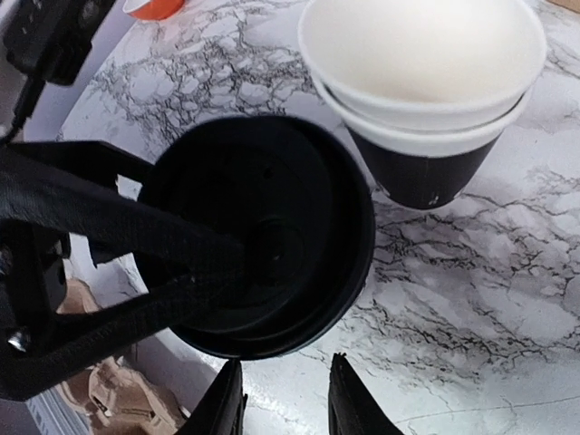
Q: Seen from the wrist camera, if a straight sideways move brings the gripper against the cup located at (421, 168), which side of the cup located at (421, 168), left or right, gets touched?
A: left
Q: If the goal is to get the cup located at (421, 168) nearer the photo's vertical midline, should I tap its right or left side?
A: right
